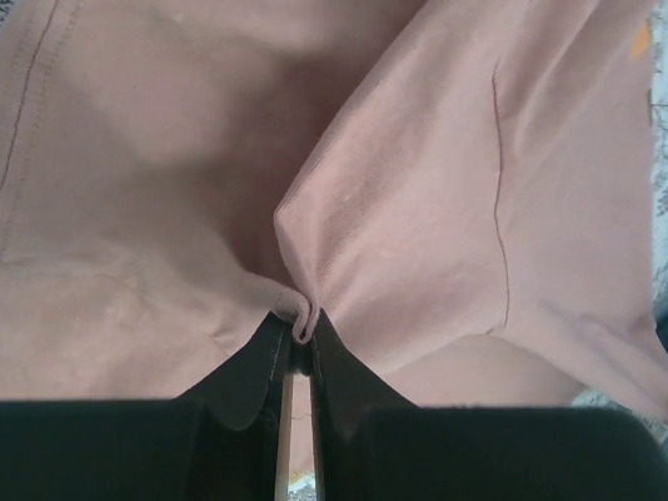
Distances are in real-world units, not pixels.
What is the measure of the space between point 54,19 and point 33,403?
0.415ft

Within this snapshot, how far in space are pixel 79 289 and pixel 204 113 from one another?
0.078 meters

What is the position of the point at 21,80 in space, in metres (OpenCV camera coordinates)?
(-0.084, -0.046, 0.127)

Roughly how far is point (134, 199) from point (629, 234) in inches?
14.52

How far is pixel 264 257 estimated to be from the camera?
0.203 metres

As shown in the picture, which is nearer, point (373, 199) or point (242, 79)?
point (242, 79)

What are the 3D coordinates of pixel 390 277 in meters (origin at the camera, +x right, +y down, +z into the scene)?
(0.027, 0.013, 0.235)

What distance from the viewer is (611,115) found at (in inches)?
11.36

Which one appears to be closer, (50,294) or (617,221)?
(50,294)

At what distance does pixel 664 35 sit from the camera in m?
0.276

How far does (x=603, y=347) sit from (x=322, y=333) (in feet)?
1.303

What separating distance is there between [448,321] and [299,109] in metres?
0.161

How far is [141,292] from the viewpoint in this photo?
187 mm

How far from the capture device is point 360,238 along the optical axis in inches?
7.98

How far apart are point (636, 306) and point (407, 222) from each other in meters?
0.348

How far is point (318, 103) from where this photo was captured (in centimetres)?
18.5

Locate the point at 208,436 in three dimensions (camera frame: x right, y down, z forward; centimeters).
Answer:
(-1.1, 1.6, 4.1)

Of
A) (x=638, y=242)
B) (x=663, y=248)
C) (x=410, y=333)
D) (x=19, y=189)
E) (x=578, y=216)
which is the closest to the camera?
(x=19, y=189)

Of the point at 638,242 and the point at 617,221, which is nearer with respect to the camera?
the point at 617,221

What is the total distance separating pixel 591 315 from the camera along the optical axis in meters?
0.411

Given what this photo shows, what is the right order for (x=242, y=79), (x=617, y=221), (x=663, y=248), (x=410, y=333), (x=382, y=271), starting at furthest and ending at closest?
1. (x=663, y=248)
2. (x=617, y=221)
3. (x=410, y=333)
4. (x=382, y=271)
5. (x=242, y=79)

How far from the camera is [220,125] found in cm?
16.9

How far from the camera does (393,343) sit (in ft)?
0.863
